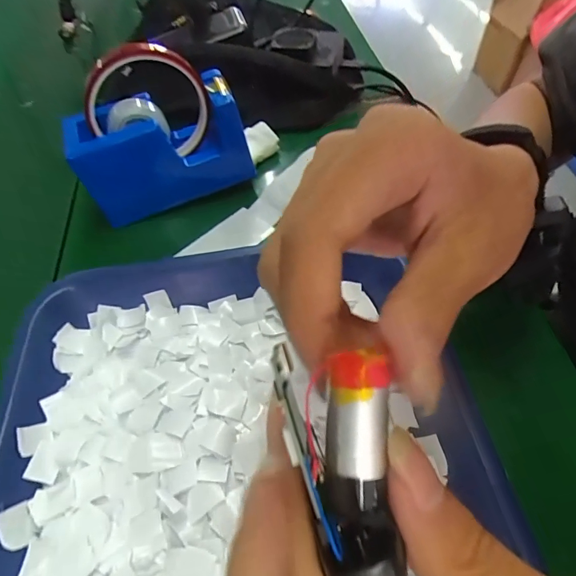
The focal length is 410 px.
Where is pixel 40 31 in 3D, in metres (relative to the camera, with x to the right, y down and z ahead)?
(-0.334, -0.347, 0.548)

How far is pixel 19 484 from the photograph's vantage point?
0.20m

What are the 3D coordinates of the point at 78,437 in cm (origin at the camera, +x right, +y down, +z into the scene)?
(-11.8, 8.4, 22.8)

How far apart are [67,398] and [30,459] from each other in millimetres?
36

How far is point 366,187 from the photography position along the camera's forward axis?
0.357 ft

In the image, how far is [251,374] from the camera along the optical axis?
245 millimetres

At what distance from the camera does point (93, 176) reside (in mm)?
306

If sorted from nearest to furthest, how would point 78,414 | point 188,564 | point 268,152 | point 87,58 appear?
point 188,564, point 78,414, point 268,152, point 87,58

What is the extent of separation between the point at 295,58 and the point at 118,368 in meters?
0.34

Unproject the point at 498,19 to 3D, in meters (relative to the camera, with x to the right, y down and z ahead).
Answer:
(0.946, -1.208, 1.820)

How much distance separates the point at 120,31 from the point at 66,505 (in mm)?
682

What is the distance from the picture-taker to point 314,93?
40.8 cm

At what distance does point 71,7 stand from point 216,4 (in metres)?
0.24

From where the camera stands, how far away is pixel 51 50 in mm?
574

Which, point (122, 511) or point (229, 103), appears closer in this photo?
point (122, 511)

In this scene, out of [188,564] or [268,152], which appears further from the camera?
[268,152]

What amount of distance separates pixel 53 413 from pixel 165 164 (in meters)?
0.19

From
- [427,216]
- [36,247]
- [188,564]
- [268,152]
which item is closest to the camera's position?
[427,216]

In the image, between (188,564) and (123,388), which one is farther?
(123,388)

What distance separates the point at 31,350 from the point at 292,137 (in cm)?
30.8

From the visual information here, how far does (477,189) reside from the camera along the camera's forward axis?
12.7cm

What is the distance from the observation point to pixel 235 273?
28.0 centimetres

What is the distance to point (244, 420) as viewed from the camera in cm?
22.5
